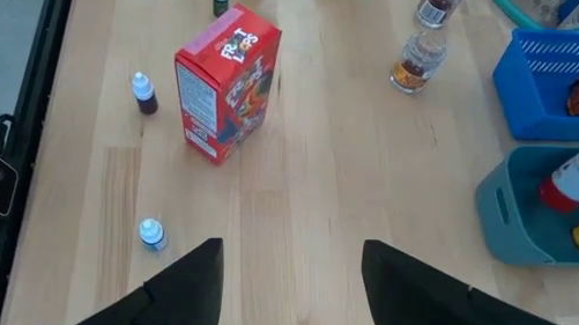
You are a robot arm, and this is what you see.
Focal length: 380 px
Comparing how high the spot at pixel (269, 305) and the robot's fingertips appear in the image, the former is lower.
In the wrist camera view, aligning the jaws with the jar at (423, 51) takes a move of 149 millimetres to the right and 56 millimetres up.
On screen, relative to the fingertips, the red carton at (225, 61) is higher.
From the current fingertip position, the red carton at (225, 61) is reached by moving 36 millimetres to the left, 49 millimetres up and 176 millimetres forward.
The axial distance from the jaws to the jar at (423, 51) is 301 millimetres.
